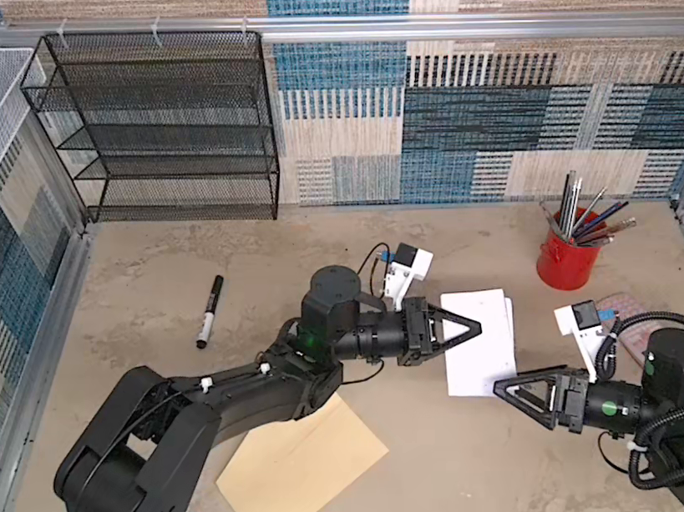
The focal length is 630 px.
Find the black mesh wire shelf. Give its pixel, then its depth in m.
(143, 119), 1.109 m
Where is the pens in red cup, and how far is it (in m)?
(583, 223), 1.069 m
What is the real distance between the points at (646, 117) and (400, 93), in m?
0.442
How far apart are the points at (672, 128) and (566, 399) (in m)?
0.687
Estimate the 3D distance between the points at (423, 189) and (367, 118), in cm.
20.4
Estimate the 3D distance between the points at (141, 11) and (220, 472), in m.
0.686
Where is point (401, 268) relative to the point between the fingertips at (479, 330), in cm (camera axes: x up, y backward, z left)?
7.7, -0.6, 9.7
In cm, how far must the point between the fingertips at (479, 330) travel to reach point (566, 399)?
14.0
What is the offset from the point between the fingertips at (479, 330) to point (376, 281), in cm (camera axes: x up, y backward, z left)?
6.1, -2.7, 12.8
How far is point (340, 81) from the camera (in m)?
1.058
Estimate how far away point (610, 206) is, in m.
1.032
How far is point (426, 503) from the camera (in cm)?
87.7
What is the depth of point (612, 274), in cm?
112.7
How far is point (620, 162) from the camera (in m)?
1.202
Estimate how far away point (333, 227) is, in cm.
120.4
